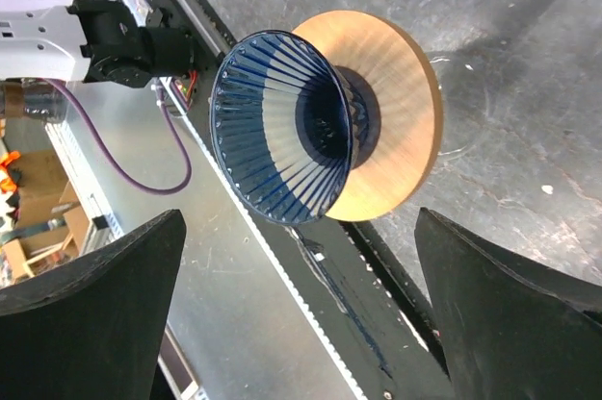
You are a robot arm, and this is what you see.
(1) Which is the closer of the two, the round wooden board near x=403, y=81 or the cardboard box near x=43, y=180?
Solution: That would be the round wooden board.
